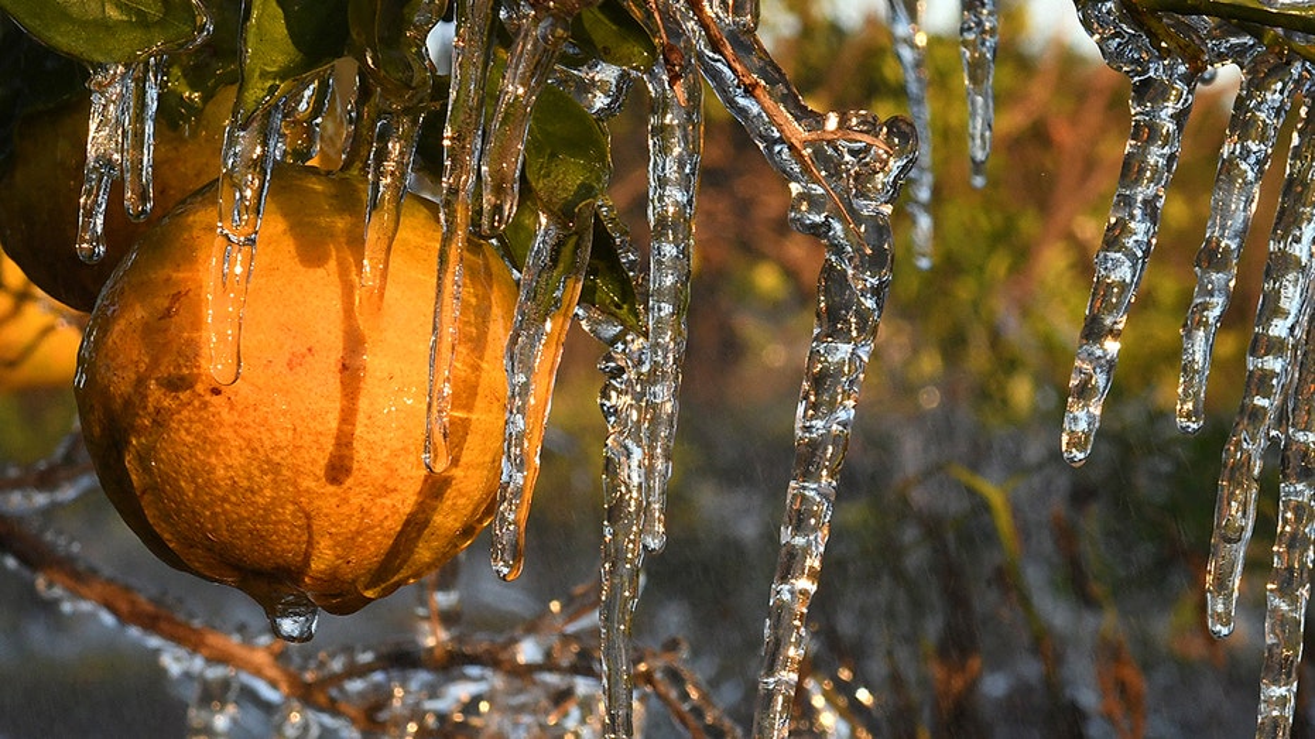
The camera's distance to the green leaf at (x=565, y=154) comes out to 38.8 centimetres.
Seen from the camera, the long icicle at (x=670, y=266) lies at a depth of 38.1 centimetres.
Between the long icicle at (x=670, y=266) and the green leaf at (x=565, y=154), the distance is 2.8 centimetres.
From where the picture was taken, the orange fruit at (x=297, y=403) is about 40.6 centimetres away.
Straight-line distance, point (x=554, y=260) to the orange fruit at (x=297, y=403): 5.7 centimetres.
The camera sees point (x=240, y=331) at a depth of 40.6 centimetres.
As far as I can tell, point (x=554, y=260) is 38.7 centimetres from the camera.
